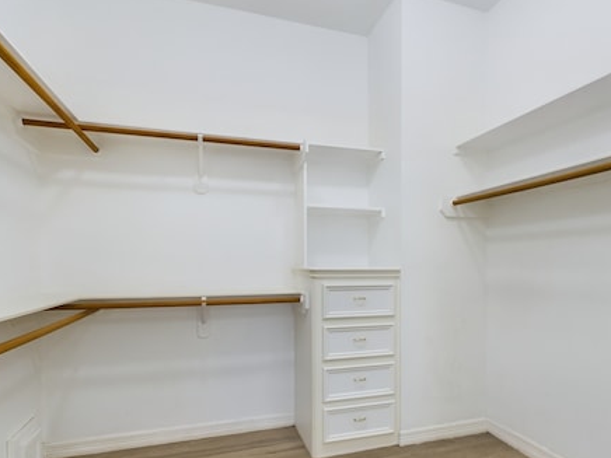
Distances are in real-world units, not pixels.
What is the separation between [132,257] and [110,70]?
3.60 ft

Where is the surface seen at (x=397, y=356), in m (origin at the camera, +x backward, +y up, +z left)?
(-2.00, -0.75, -0.54)

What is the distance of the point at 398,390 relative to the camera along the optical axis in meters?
1.98

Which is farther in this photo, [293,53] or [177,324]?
[293,53]

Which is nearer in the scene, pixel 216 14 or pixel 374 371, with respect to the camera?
pixel 374 371

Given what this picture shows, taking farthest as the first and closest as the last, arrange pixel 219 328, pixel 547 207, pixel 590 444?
pixel 219 328, pixel 547 207, pixel 590 444

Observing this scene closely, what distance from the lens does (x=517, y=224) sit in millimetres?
2019

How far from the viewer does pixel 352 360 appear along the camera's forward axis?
6.35 ft

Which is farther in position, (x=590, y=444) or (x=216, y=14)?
(x=216, y=14)

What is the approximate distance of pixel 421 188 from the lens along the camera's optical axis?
2.16 m

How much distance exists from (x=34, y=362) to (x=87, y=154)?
1.16m

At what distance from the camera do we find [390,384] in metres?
1.97

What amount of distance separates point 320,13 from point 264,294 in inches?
73.7

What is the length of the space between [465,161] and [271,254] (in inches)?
54.0

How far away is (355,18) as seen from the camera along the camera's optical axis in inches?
99.3

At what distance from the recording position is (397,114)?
7.30ft

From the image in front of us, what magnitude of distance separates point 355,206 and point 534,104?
3.81ft

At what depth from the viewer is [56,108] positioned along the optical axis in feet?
5.21

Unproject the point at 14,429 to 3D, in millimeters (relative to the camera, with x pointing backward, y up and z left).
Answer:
(-1629, -937, 1343)

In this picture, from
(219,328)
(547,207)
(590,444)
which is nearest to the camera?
(590,444)

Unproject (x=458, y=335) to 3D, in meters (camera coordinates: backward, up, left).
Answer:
(-2.13, -0.67, -0.96)

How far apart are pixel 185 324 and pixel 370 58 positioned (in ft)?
7.21

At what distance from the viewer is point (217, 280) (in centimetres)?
223
